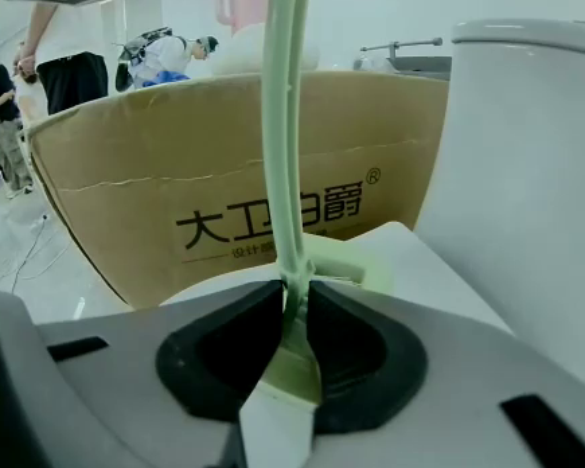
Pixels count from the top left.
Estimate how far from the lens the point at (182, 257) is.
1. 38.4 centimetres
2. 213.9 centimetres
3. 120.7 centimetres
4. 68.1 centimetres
1
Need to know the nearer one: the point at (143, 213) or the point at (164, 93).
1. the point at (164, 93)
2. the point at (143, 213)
1
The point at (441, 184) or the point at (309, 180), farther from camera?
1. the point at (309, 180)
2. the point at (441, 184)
1
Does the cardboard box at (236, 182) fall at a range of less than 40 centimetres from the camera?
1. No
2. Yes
2
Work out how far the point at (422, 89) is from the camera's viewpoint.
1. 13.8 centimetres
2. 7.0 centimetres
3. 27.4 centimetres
3
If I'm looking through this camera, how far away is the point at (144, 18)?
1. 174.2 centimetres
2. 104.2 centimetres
1
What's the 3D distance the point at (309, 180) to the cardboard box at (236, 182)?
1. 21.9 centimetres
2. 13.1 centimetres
2
